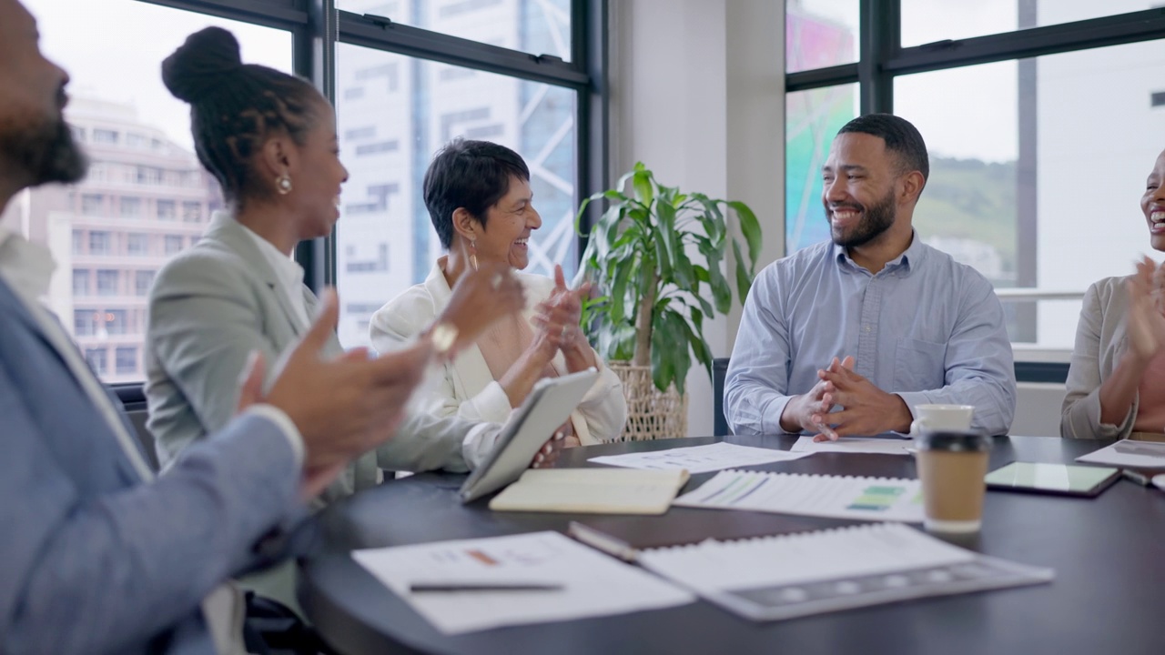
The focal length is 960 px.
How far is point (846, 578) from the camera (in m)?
0.91
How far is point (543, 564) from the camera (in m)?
0.89
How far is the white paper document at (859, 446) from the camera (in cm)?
187.0
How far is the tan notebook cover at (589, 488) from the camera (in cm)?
133.0
